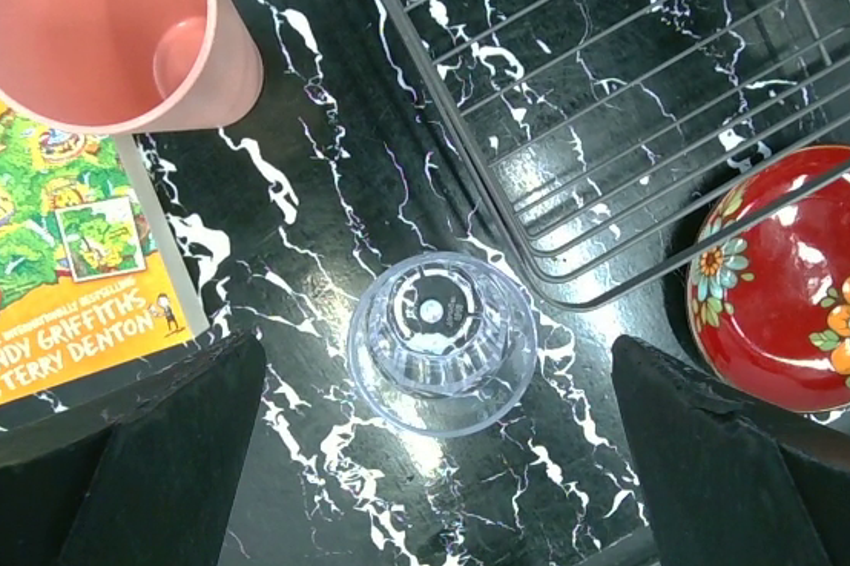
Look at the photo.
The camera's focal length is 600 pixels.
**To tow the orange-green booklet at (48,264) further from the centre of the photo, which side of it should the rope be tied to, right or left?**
left

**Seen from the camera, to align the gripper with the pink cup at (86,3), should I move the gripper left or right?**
left

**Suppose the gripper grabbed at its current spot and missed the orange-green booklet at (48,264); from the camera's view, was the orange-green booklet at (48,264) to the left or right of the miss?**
left

